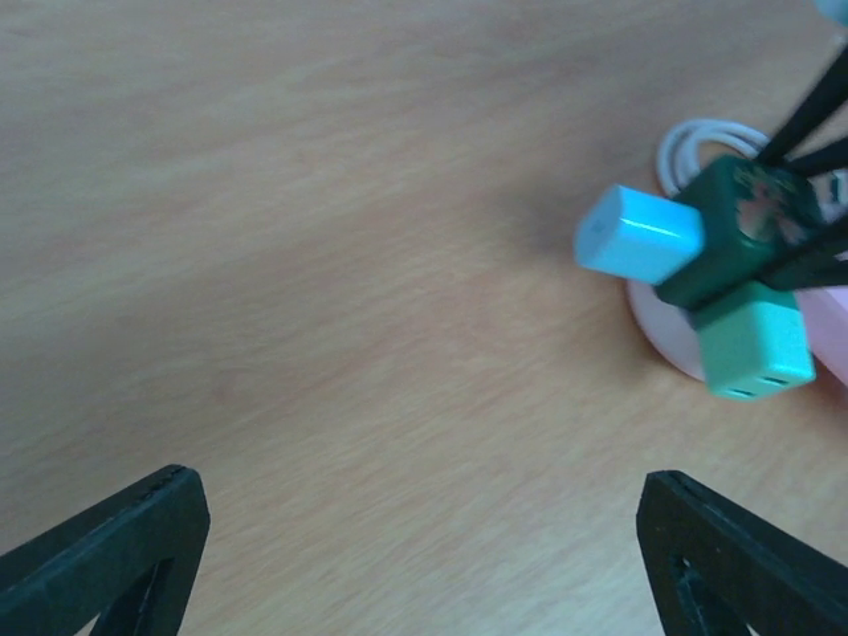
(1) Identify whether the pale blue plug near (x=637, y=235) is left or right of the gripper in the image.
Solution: Right.
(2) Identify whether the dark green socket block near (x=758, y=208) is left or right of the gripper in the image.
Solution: Right.
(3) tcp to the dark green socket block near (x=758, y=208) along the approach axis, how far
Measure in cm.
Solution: 15.7 cm.
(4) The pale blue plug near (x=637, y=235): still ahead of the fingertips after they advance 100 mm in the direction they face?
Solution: Yep.
